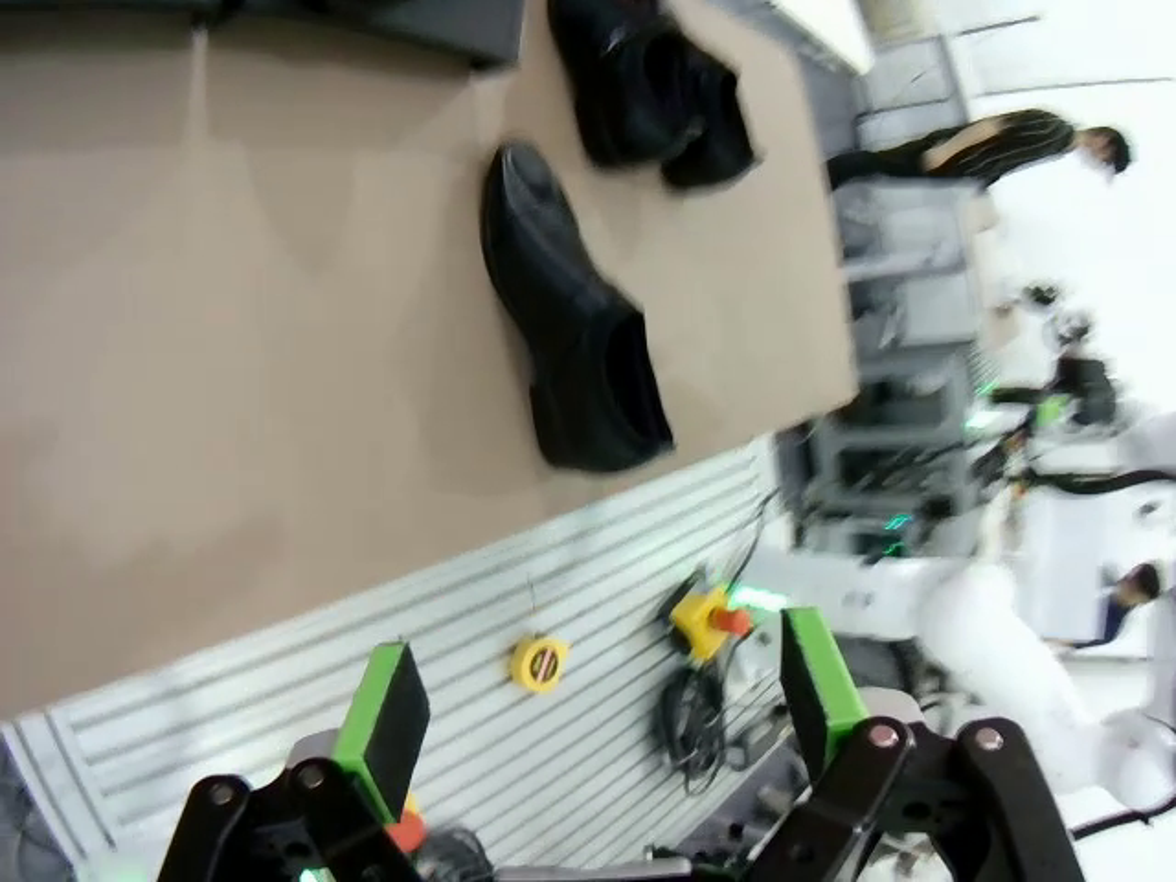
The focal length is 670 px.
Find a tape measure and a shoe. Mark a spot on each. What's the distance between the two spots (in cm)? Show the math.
Tape measure: pixel (541, 656), depth ≈ 68.1 cm
Shoe: pixel (598, 412), depth ≈ 46.0 cm
Gap across the image ≈ 24.9 cm
Depth gap = 68.1 − 46.0 = 22.1 cm
Distance = √(gap across the image² + depth gap²) = √(24.9² + 22.1²) = 33.3 cm
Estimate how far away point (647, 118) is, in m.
0.516
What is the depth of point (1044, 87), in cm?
301.5
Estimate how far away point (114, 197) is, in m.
0.288
